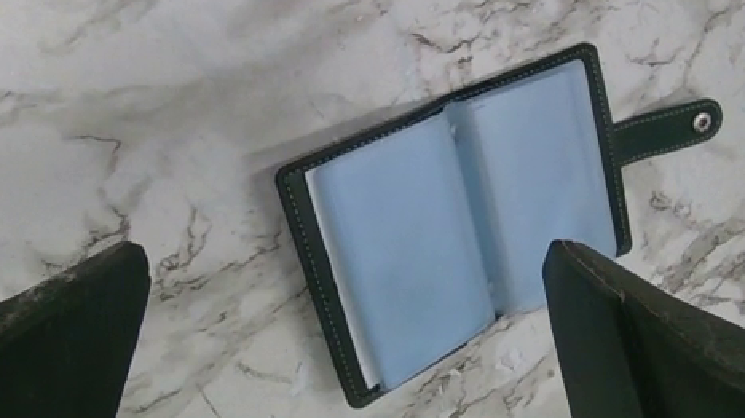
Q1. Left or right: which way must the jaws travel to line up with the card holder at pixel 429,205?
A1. right

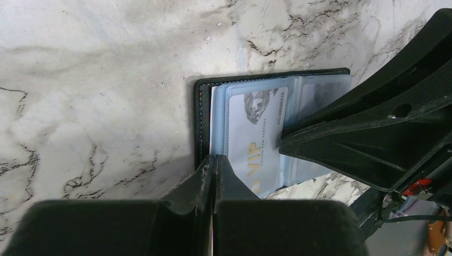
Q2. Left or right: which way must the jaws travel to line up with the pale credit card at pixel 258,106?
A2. right

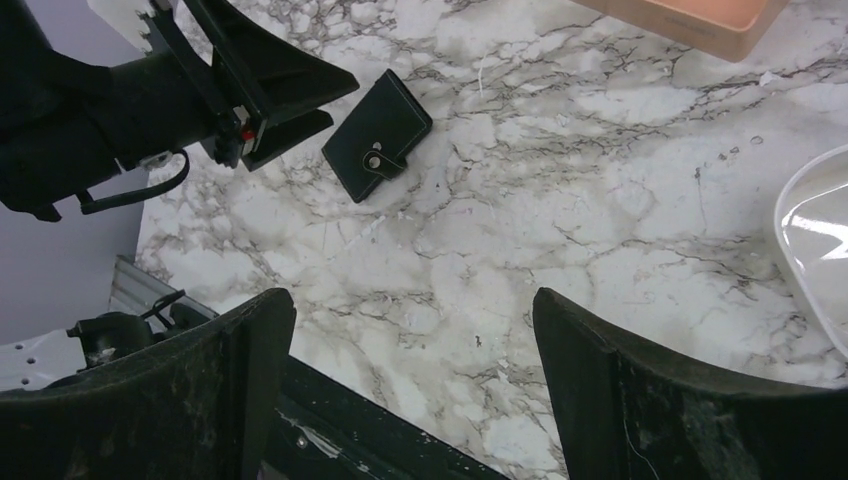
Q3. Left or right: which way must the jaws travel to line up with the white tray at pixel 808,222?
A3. right

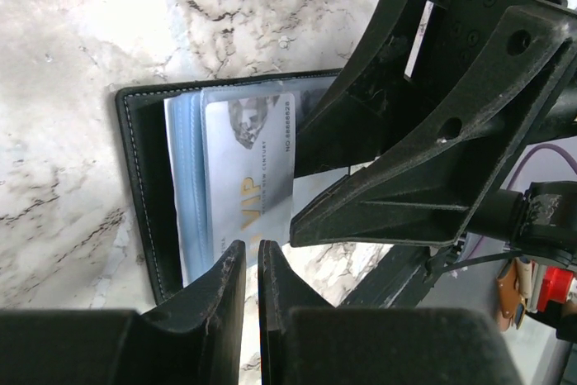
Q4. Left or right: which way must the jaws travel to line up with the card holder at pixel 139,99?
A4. left

